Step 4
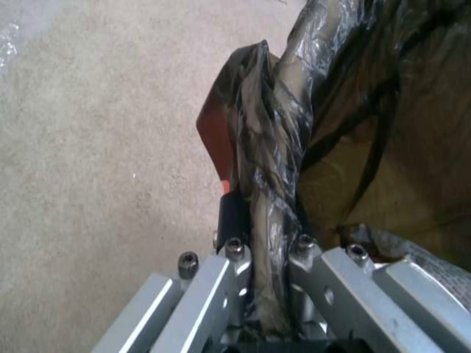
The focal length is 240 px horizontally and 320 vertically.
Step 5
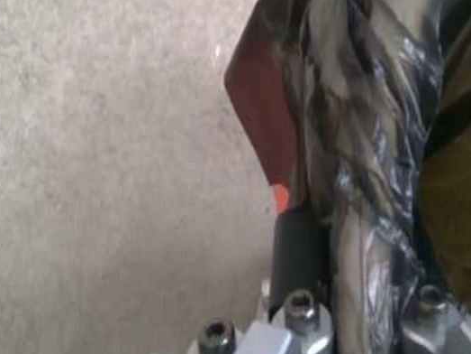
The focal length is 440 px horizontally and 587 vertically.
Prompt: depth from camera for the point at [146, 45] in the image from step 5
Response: roughly 0.374 meters

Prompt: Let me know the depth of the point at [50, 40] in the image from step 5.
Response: roughly 0.356 meters

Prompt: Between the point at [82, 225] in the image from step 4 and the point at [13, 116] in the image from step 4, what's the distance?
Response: roughly 0.204 meters

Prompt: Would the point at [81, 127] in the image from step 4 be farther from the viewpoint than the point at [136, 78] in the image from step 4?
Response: no

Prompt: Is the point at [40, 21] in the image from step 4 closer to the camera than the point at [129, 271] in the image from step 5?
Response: no

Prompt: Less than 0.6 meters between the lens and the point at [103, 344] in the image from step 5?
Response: yes

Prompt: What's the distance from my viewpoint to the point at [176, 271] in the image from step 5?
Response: roughly 0.340 meters

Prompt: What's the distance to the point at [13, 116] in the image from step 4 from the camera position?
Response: roughly 0.428 meters

